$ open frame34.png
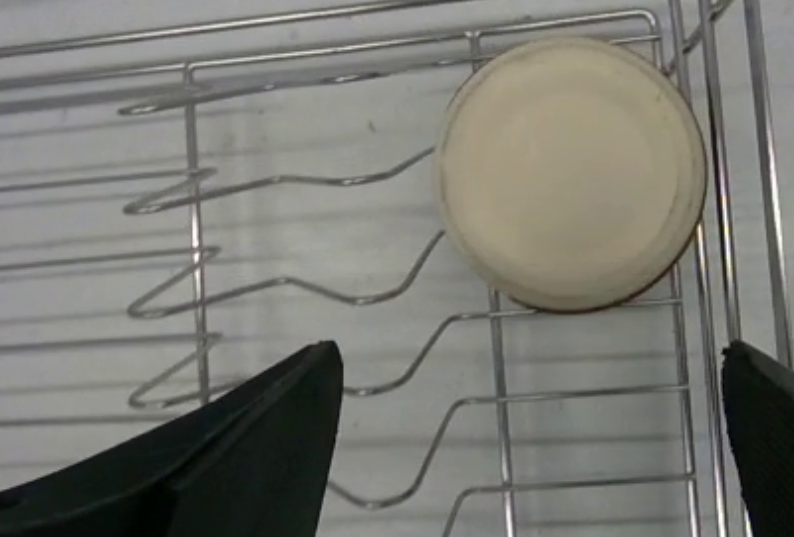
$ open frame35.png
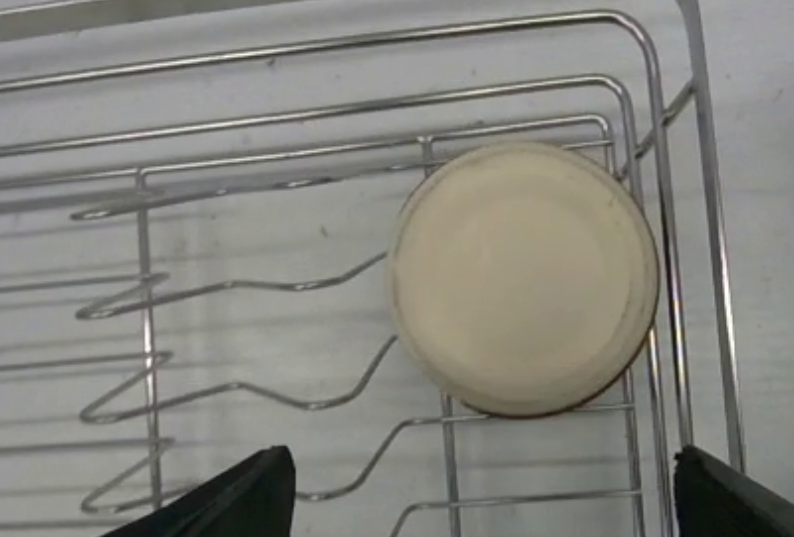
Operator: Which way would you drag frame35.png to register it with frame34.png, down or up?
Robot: Up.
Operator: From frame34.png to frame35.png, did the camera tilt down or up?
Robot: Up.
